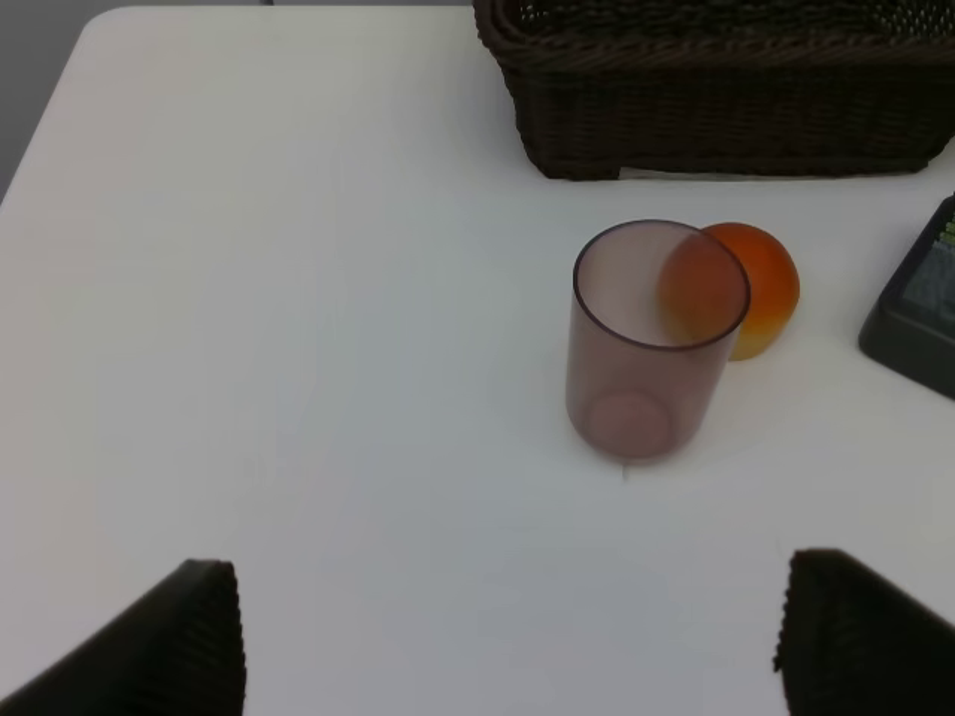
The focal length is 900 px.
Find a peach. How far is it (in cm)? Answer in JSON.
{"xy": [770, 284], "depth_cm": 43.9}
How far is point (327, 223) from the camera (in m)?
0.520
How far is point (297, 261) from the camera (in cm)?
50.3
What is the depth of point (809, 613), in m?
0.110
